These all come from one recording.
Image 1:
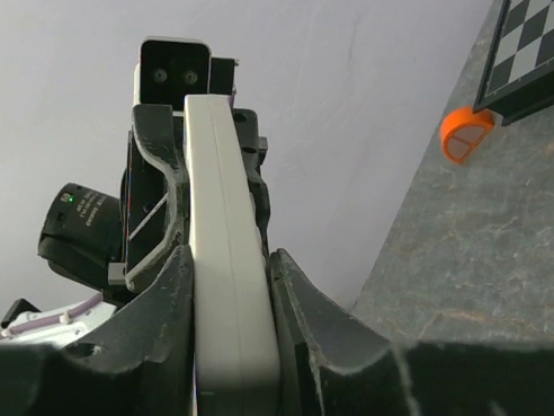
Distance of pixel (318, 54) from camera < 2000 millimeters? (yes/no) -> yes
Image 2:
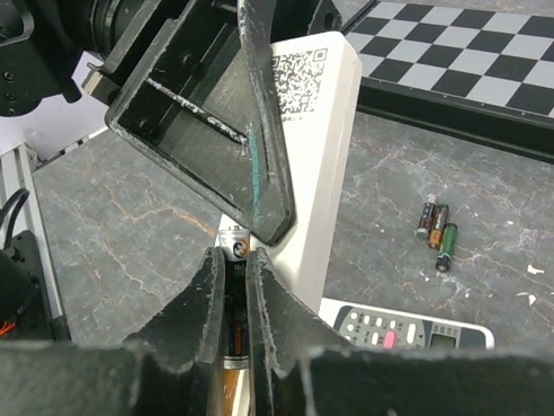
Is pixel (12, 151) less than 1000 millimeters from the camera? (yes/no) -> yes
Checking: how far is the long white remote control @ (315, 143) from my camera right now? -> 159 millimeters
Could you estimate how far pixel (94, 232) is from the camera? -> 534 millimeters
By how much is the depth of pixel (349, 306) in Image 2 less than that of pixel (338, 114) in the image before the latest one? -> 395 millimeters
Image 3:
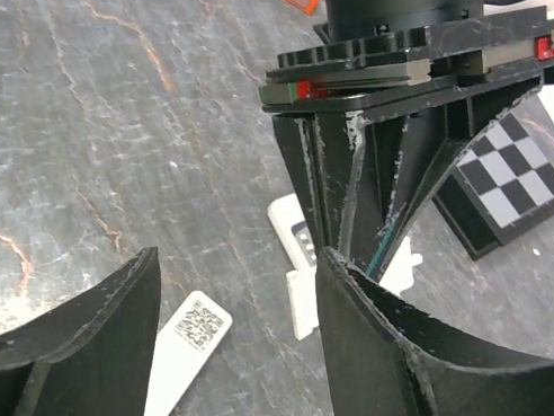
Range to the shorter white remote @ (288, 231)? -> 402 millimeters
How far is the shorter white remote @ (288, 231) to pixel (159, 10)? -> 266 millimeters
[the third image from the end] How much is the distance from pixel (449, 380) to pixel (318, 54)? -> 762 millimeters
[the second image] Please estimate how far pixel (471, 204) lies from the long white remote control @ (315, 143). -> 310 millimeters
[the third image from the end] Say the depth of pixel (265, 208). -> 169 millimeters
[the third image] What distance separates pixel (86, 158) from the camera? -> 373 millimeters
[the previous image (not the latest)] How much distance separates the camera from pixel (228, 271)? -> 136 millimeters
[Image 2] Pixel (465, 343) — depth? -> 335 millimeters
